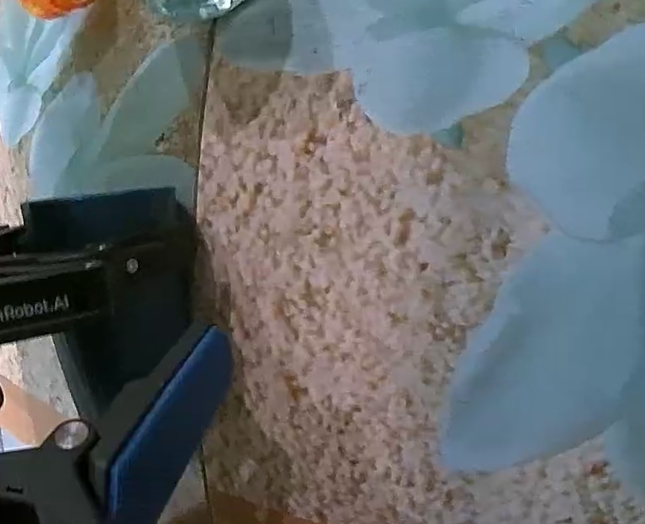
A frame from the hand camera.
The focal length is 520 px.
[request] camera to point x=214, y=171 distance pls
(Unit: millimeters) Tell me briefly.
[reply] Measured from the camera, point x=214, y=171 is 245 mm away.
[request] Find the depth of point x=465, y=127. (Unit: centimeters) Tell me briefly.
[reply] Point x=465, y=127 sits 18.8 cm from the camera.
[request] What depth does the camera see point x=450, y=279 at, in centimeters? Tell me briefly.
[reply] The camera is separated from point x=450, y=279 by 19.6 cm.
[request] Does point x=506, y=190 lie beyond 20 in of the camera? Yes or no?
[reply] No
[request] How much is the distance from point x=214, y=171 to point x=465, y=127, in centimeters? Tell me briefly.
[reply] Point x=465, y=127 lies at a distance from point x=214, y=171 of about 12.2 cm.
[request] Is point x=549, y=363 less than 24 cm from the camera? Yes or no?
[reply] Yes
